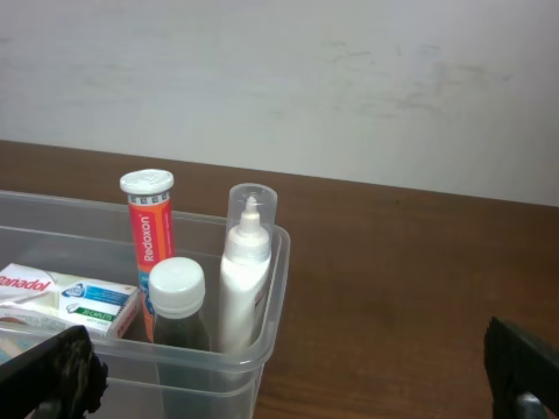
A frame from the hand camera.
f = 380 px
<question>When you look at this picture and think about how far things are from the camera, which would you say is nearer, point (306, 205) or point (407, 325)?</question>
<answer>point (407, 325)</answer>
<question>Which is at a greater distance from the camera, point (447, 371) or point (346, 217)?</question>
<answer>point (346, 217)</answer>
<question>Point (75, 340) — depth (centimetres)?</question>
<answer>8.2 cm</answer>
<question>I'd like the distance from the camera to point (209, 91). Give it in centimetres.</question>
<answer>58.9 cm</answer>
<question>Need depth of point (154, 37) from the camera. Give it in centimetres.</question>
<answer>56.3 cm</answer>
